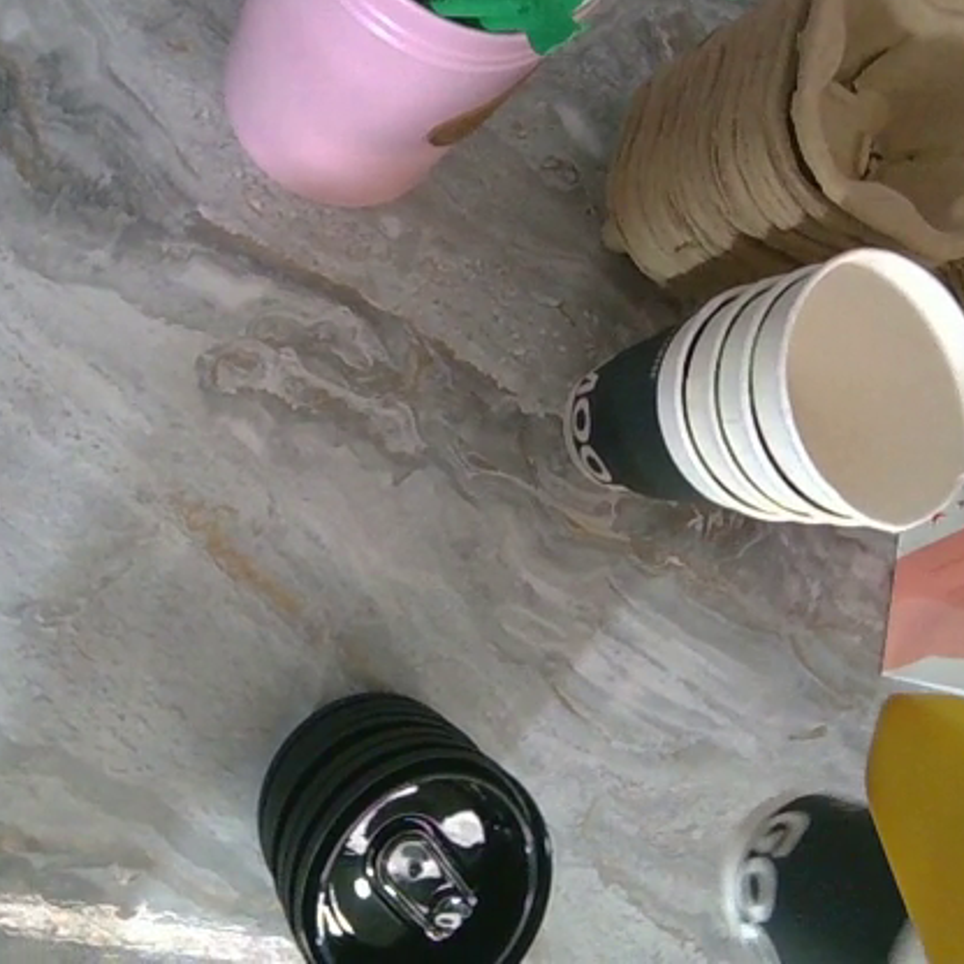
Query: To drag a selection box from the center of the carriers at pixel (x=851, y=110) to the center of the lids at pixel (x=409, y=856) in top-origin pixel coordinates, would the y displacement be positive or negative?
Result: positive
Query: If the arm slides the carriers at pixel (x=851, y=110) to the right in the image, does that move it away from or toward the lids at pixel (x=409, y=856)?
Result: away from
Query: In the camera image, with column numbers increasing rightward, does the carriers at pixel (x=851, y=110) have a larger or smaller column number than the gripper?
Result: larger
